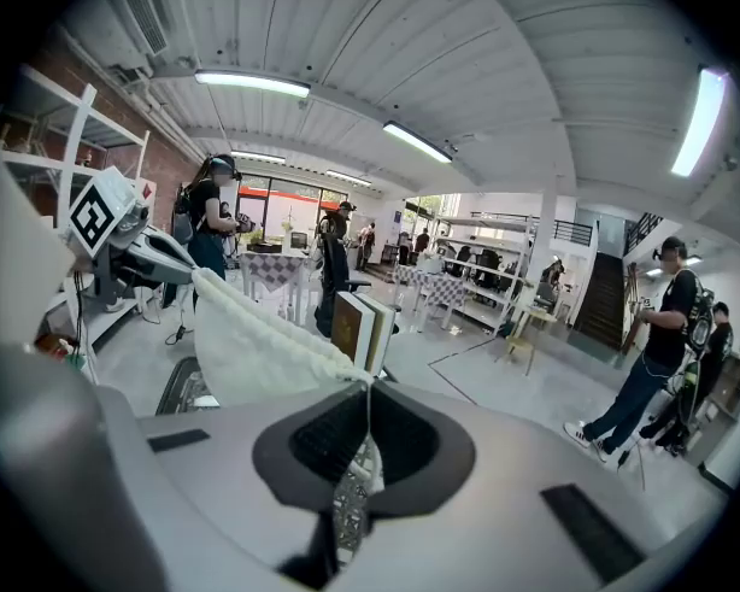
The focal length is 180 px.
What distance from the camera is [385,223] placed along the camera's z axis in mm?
4899

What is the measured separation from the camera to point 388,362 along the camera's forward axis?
5.616ft

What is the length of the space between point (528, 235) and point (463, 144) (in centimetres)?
172.6

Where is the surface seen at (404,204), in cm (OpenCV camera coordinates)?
(97.5, -261.0, 478.0)

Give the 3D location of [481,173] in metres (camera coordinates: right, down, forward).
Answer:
(2.172, -2.392, 2.784)

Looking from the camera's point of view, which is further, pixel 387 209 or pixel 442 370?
pixel 387 209

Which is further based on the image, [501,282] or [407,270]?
[501,282]

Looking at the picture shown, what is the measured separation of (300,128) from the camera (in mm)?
2389

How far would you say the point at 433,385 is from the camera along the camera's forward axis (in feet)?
4.806

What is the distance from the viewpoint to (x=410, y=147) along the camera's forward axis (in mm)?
2660

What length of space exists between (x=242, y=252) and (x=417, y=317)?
8.370 ft

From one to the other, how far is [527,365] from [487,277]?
2020 mm

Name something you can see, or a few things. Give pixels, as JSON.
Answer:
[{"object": "thin white string", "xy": [369, 404]}]

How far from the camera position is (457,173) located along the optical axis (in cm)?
310.8

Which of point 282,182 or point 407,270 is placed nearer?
point 407,270

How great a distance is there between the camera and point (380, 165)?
369.7 centimetres

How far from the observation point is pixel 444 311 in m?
3.388

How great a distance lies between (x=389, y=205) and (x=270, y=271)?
4228 mm
